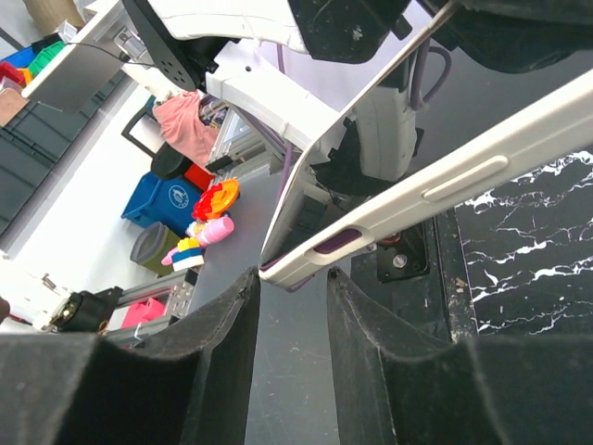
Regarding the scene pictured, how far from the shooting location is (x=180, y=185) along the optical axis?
2.302 metres

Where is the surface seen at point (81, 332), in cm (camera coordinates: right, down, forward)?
(-50.7, 24.9, 84.5)

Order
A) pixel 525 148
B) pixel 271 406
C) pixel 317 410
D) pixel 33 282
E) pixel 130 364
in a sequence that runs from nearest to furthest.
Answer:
pixel 130 364 → pixel 525 148 → pixel 317 410 → pixel 271 406 → pixel 33 282

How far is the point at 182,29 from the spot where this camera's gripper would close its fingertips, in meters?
0.314

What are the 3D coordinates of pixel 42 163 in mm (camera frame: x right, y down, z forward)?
(-1418, -348, 1999)

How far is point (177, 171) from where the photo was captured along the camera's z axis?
167.1 centimetres

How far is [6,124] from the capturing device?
189.4 centimetres

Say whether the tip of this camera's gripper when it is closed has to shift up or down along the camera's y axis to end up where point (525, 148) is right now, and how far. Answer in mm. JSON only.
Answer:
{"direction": "up", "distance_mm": 33}

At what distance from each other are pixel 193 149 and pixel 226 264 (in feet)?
2.452

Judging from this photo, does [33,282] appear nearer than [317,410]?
No

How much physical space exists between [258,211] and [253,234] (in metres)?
0.061

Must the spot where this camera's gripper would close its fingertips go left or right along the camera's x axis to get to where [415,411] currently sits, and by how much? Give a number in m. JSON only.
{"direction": "right", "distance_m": 0.017}

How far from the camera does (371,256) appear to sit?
1.717 ft

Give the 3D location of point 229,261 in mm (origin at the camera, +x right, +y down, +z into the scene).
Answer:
(-138, 72, 740)

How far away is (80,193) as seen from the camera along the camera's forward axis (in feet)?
7.084

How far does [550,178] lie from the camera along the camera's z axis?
425 millimetres

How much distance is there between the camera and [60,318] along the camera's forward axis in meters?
0.840

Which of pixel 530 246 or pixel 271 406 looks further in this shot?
pixel 271 406

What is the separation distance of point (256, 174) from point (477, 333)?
0.624 m

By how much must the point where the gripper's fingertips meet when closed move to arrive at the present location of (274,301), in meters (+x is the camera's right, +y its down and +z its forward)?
(-0.035, 0.103, 0.442)

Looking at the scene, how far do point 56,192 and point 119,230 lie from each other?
0.410 meters

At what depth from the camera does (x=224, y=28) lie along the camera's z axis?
0.319 m

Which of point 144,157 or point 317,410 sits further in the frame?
point 144,157

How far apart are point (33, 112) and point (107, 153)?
457mm

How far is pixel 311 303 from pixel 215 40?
0.368 m

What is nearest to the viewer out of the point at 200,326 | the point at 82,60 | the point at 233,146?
the point at 200,326

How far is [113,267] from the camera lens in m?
2.208
